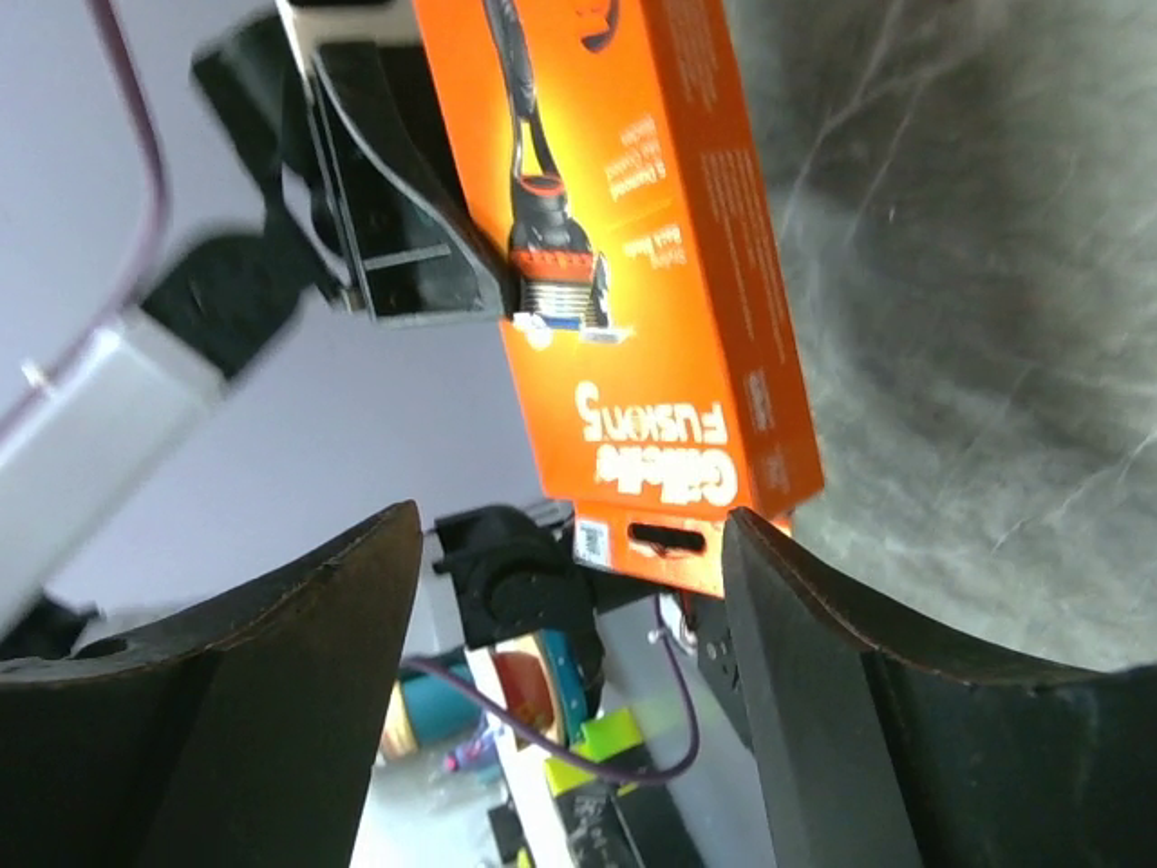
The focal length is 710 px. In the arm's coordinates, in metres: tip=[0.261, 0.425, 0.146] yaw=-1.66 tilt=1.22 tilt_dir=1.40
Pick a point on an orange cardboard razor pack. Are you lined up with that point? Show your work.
Orange cardboard razor pack: at (597, 113)
Where the gripper would land if lowered vertically: (761, 461)
Gap right in the image ~ -0.069 m
Gap up in the image ~ 0.054 m
Image right, in the arm's axes = (cos(yaw), sin(yaw)) = (cos(-1.66), sin(-1.66)) = (-0.089, -0.996)
Image up, in the arm's axes = (-sin(yaw), cos(yaw)) = (0.996, -0.089)
Move = gap right * image right + gap up * image up = -0.069 * (-0.089, -0.996) + 0.054 * (0.996, -0.089) = (0.060, 0.064) m
Target = tip + move = (0.261, 0.425) + (0.060, 0.064) = (0.321, 0.489) m
Length of the move = sqrt(0.060**2 + 0.064**2) = 0.088 m
Lined up (within 0.02 m)? 0.088 >= 0.02, so no
